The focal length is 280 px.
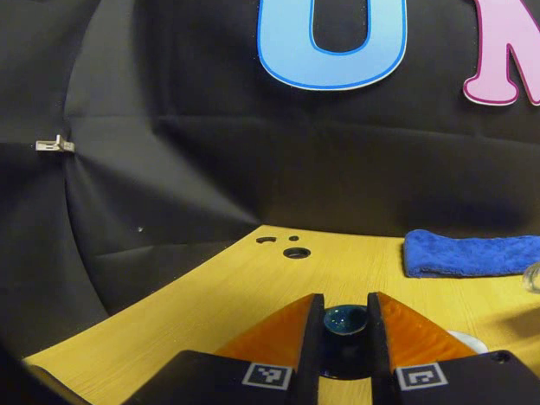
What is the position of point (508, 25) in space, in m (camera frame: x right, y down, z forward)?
(0.408, -0.358, 0.246)

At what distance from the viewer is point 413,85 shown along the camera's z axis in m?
0.383

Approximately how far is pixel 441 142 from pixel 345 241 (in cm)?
31.2

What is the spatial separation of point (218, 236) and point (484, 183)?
63.1cm

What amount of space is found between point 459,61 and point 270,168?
447mm

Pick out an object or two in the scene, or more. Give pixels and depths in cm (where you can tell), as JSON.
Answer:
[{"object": "table", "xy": [235, 285], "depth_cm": 41.8}, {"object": "folded blue towel", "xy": [478, 253], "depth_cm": 39.6}, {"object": "lid", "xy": [344, 322], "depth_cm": 12.5}, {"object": "teacup", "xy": [469, 342]}]

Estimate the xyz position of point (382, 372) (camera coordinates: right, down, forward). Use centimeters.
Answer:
(3.3, 6.9, 7.3)

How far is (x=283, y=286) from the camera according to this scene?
1.356 feet

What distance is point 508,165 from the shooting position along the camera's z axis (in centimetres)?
36.4

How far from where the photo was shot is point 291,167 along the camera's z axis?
55.4 centimetres

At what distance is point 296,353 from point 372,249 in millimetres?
480

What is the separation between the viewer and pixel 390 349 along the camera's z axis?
0.087 m

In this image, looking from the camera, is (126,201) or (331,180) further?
(126,201)

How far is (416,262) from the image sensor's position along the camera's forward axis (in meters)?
0.403

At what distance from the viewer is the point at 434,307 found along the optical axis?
0.988 ft

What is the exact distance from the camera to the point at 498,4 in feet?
0.770

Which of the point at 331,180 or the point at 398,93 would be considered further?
the point at 331,180
